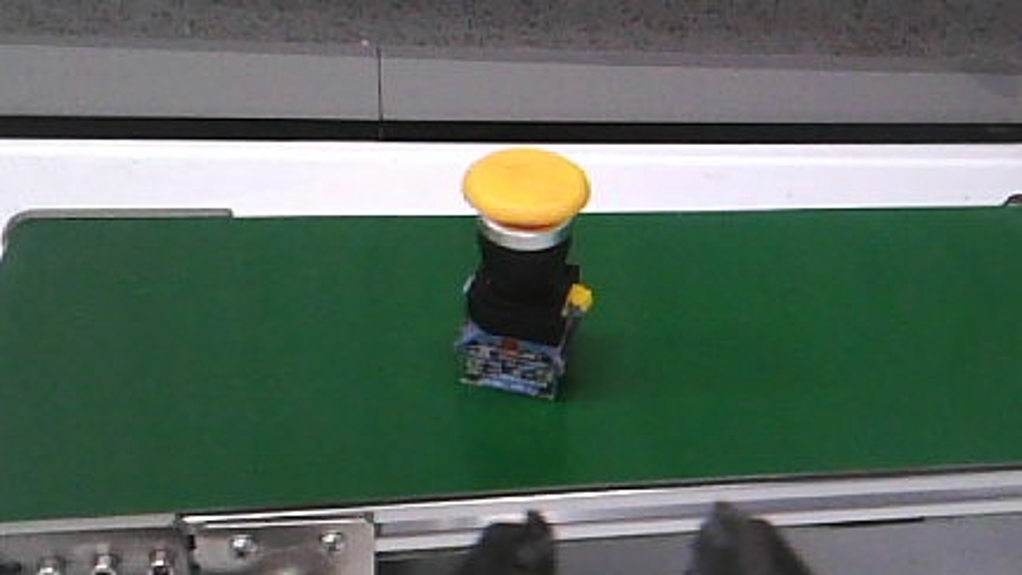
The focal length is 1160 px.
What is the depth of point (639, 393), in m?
0.386
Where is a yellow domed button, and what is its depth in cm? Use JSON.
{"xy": [516, 188], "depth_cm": 35.0}
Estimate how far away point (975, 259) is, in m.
0.468
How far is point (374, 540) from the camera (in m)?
0.343
